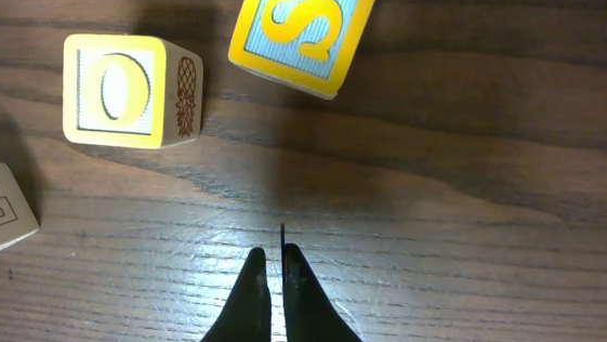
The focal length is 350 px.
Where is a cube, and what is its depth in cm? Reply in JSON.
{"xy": [308, 0], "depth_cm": 8.4}
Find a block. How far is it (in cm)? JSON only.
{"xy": [131, 74], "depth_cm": 9.2}
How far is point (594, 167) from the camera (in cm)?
10.6
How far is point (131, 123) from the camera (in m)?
0.09
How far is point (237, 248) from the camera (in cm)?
12.5
